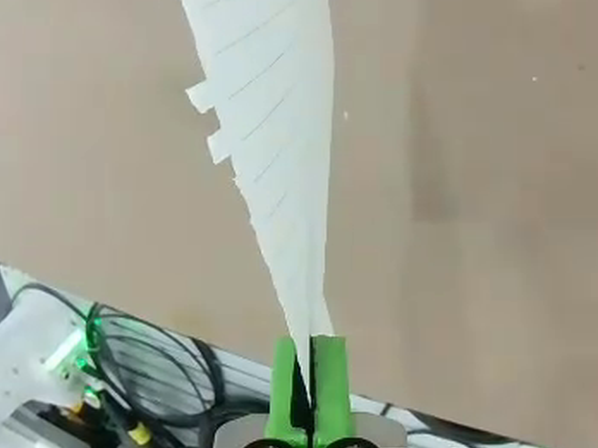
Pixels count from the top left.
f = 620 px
The estimated depth of the spot at pixel (x=538, y=419) from the camera is 40.3 cm.
Comparing the spot at pixel (x=112, y=306) and the spot at pixel (x=183, y=86), the smaller distance from the camera belongs to the spot at pixel (x=183, y=86).
The distance of the spot at pixel (x=169, y=294) from the spot at pixel (x=550, y=388) is about 31.7 cm.
The depth of the spot at pixel (x=550, y=388) is 38.5 cm.
